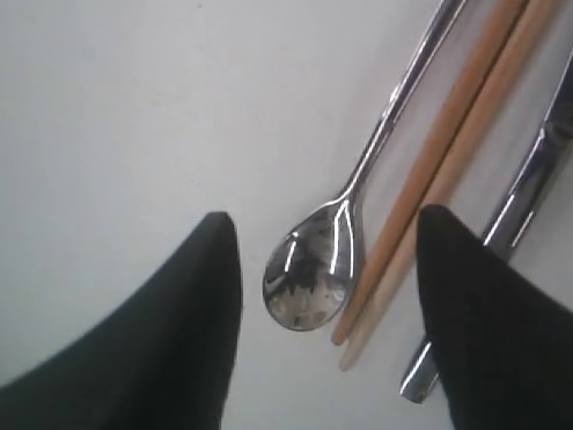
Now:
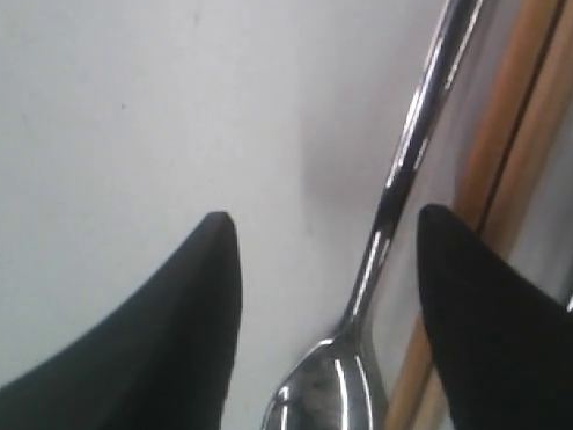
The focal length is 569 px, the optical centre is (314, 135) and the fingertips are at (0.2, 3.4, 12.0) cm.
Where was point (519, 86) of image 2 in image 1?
[504, 25]
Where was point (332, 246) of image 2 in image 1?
[344, 133]
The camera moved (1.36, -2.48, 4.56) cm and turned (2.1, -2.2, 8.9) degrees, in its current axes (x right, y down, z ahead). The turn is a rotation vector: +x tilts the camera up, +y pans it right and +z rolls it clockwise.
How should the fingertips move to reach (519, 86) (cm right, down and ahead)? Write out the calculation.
Match in image 1: (504, 25)
Lens distortion: small
Without the rotation = (504, 25) rotated by (-2.1, 2.2, -8.9) degrees = (509, 15)
Shift in y = 15 − 86 = -71 px
Pixels from centre = 15 − 135 = -120 px
Depth = (focal length × move down − pixels from centre × move ahead) ÷ shift = (569 × (-2.48) − (-120) × 4.56) ÷ (-71) = (-1411.12 − (-547.2)) ÷ (-71) = -863.92 ÷ (-71) = 12.2 cm
Right of the camera = (x − centre x) × depth ÷ focal length = (519 − 314) × 12.2 ÷ 569 = 4.4 cm
Down from the camera = (y − centre y) × depth ÷ focal length = (86 − 135) × 12.2 ÷ 569 = -1.1 cm
From the fingertips = (right, down, depth) − fingertips = (4.4, -1.1, 12.2) − (0.2, 3.4, 12.0) = (4.2, -4.5, 0.2) cm
Between the fingers? no
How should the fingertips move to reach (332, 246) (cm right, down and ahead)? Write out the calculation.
Match in image 1: (344, 133)
Lens distortion: small
Without the rotation = (344, 133) rotated by (-2.1, 2.2, -8.9) degrees = (367, 147)
Shift in y = 147 − 246 = -99 px
Pixels from centre = 147 − 135 = 12 px
Depth = (focal length × move down − pixels from centre × move ahead) ÷ shift = (569 × (-2.48) − 12 × 4.56) ÷ (-99) = (-1411.12 − 54.72) ÷ (-99) = -1465.84 ÷ (-99) = 14.8 cm
Right of the camera = (x − centre x) × depth ÷ focal length = (332 − 314) × 14.8 ÷ 569 = 0.5 cm
Down from the camera = (y − centre y) × depth ÷ focal length = (246 − 135) × 14.8 ÷ 569 = 2.9 cm
From the fingertips = (right, down, depth) − fingertips = (0.5, 2.9, 14.8) − (0.2, 3.4, 12.0) = (0.3, -0.5, 2.8) cm
Between the fingers? no
